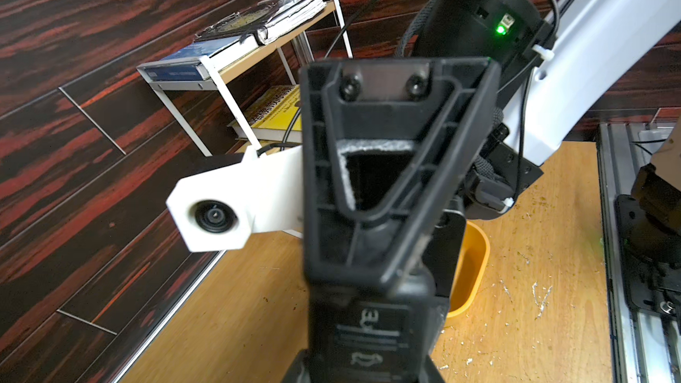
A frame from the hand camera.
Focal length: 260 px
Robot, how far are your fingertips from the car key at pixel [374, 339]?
1.3 in
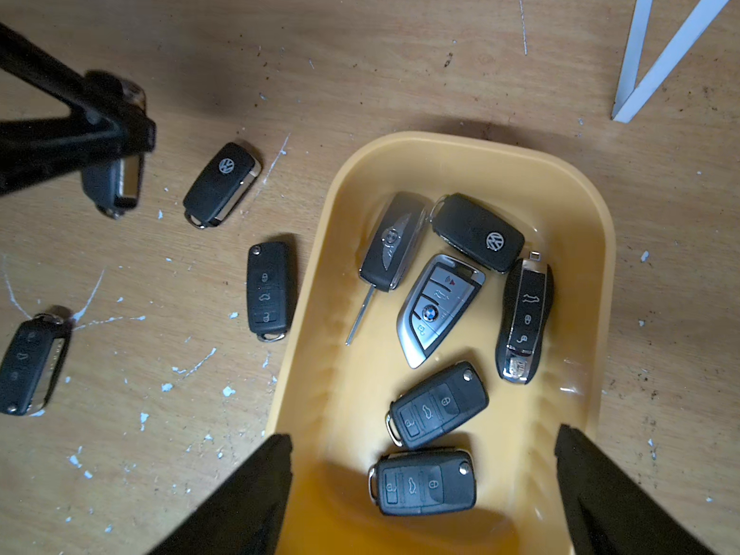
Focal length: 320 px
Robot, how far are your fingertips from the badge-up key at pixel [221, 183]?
9.8 in
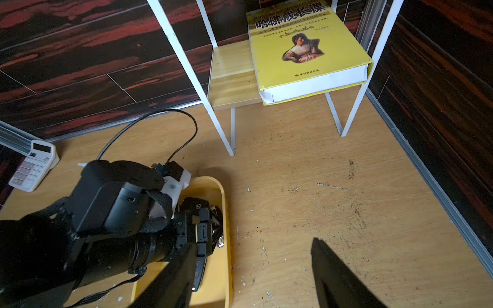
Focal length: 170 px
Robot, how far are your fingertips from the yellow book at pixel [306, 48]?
12.3 in
